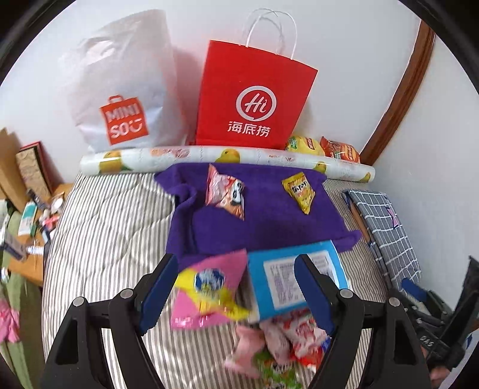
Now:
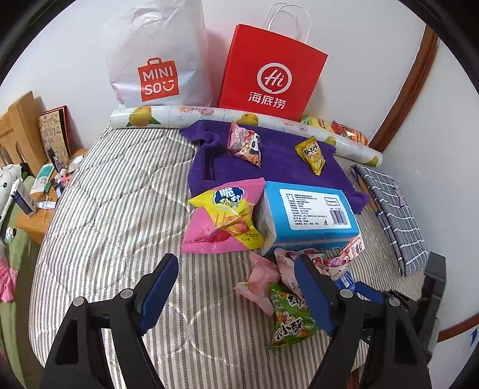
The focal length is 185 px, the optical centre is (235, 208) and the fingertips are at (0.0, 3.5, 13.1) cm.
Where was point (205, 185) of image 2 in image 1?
[184, 263]
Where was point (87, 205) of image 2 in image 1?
[73, 278]
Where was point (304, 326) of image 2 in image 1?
[286, 387]
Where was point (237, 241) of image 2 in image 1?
[223, 316]
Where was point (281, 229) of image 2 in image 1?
[265, 311]
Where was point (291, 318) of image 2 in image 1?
[274, 382]
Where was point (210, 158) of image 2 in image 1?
[189, 213]
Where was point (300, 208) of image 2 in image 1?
[285, 282]
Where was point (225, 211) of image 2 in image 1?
[207, 300]
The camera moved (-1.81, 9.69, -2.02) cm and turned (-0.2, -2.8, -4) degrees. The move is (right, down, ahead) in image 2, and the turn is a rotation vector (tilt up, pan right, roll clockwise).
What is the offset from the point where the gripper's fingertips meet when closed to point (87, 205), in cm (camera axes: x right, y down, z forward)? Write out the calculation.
Match in image 1: (73, 278)
Lens distortion: too large to triangulate
Estimated depth ≈ 22.4 cm
Right of the camera ≈ -23.7 cm
Down from the camera ≈ -0.5 cm
Offset = (right, down, depth) − fingertips = (-23.7, -0.5, 22.4) − (0.0, 3.5, 13.1) = (-23.7, -4.0, 9.3) cm
Between the fingers? no
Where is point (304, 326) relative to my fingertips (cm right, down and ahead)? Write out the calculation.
Match in image 1: (286, 387)
Lens distortion: too large to triangulate
Estimated depth ≈ 15.1 cm
Right of the camera ≈ 7.0 cm
Down from the camera ≈ 12.0 cm
Offset = (right, down, depth) − fingertips = (7.0, 12.0, 15.1) − (0.0, 3.5, 13.1) = (7.0, 8.5, 2.0) cm
Between the fingers? no
